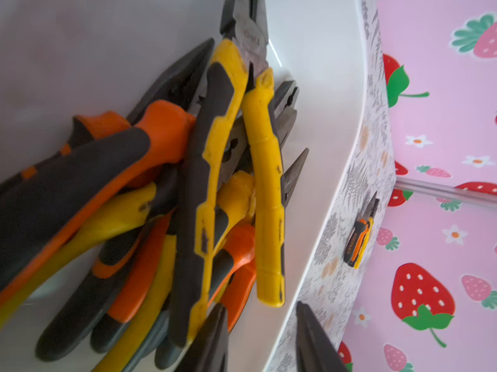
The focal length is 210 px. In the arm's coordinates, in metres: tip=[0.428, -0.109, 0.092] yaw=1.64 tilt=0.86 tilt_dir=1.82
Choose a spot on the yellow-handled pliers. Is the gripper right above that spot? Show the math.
Yellow-handled pliers: at (240, 78)
Spot straight below the gripper: (212, 268)
Gap right in the image ≈ 0.009 m
Gap up in the image ≈ 0.093 m
Image right, in the arm's axes = (cos(yaw), sin(yaw)) = (cos(1.64), sin(1.64)) = (-0.069, 0.998)
Image up, in the arm's axes = (-sin(yaw), cos(yaw)) = (-0.998, -0.069)
Move = gap right × image right + gap up × image up = 0.009 × (-0.069, 0.998) + 0.093 × (-0.998, -0.069) = (-0.093, 0.003) m
Goal = tip + move = (0.428, -0.109) + (-0.093, 0.003) = (0.335, -0.106) m
Distance to move = √((-0.093)² + 0.003²) = 0.093 m
Lined up (within 0.02 m)? 0.093 ≥ 0.02, so no
